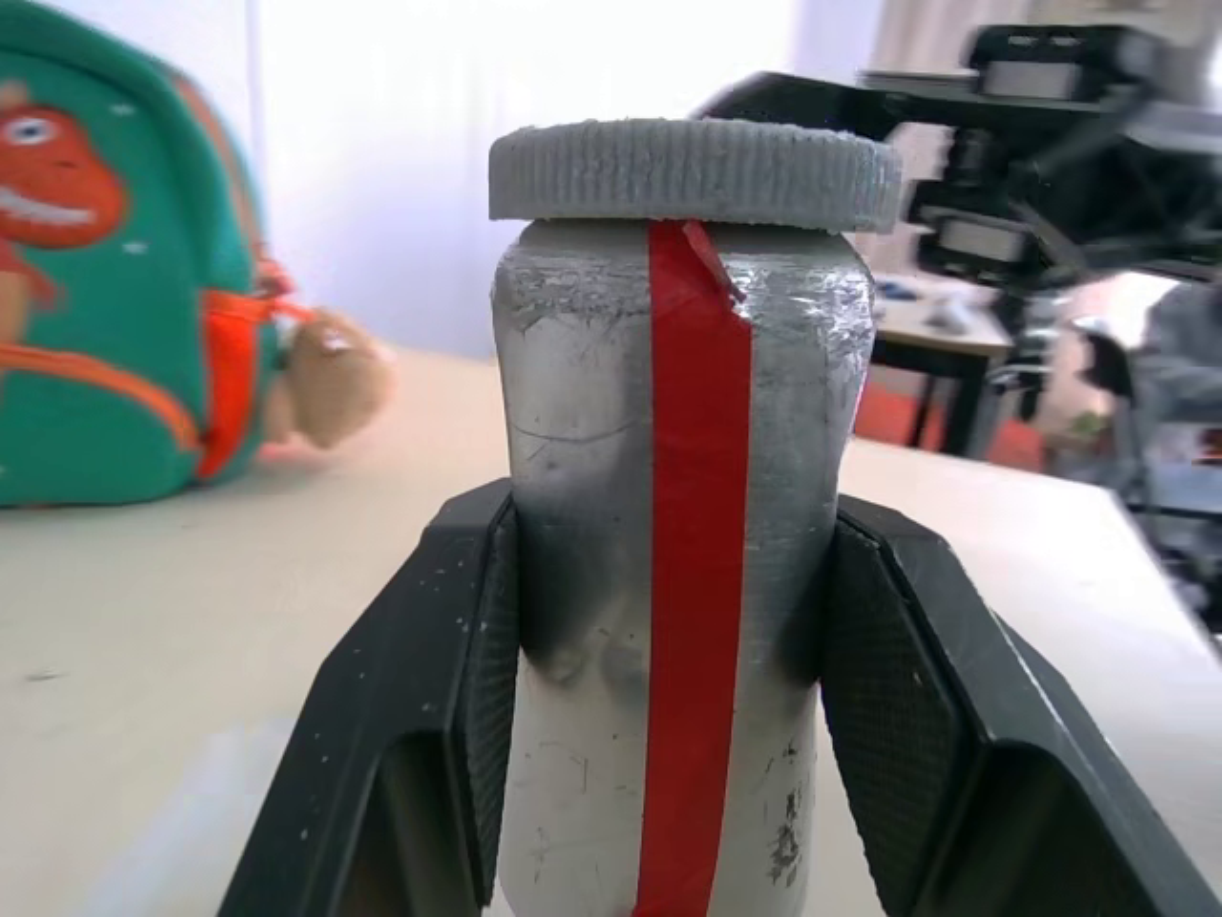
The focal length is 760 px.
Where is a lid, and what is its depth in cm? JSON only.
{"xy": [695, 172], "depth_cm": 7.0}
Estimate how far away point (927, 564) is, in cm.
7.3
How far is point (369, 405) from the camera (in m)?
0.460
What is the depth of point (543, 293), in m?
0.075
